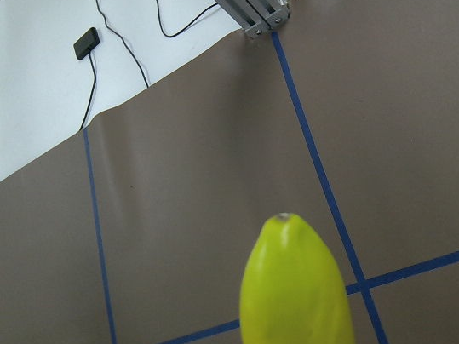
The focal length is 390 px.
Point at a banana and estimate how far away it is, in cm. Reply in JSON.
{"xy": [295, 319], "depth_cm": 12.0}
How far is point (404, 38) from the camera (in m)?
0.477
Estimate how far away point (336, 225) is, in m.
0.471
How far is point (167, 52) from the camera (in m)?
0.818
